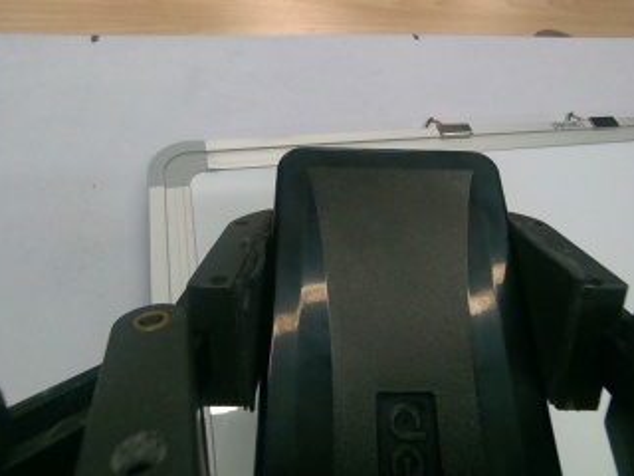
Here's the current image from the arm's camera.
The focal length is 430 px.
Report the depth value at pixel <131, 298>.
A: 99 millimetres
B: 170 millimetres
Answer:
B: 170 millimetres
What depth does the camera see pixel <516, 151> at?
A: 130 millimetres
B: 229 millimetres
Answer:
B: 229 millimetres
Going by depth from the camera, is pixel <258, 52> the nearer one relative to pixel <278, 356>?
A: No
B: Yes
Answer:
A: No
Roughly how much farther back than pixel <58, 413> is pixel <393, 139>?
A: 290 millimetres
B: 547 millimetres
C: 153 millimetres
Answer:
C: 153 millimetres
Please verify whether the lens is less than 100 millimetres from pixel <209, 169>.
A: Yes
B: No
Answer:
B: No
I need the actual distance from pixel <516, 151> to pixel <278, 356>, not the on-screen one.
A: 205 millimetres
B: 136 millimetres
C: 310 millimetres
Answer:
A: 205 millimetres
